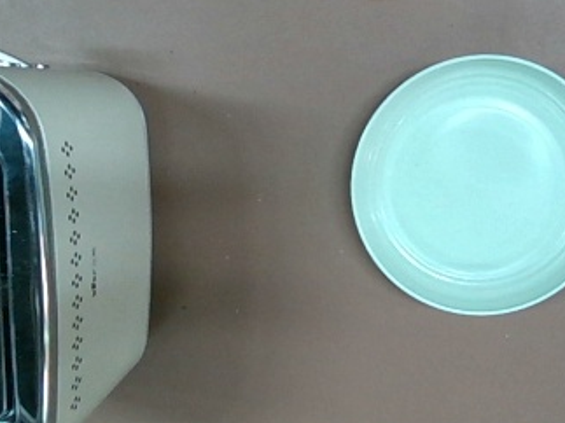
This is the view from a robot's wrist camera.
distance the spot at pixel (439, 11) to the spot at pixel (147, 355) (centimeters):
37
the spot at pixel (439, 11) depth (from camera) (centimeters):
50
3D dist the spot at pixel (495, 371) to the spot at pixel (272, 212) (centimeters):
23
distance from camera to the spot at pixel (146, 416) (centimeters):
60
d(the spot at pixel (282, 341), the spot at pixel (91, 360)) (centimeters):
17
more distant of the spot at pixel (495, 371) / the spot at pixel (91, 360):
spot at pixel (495, 371)
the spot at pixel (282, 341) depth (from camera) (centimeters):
57
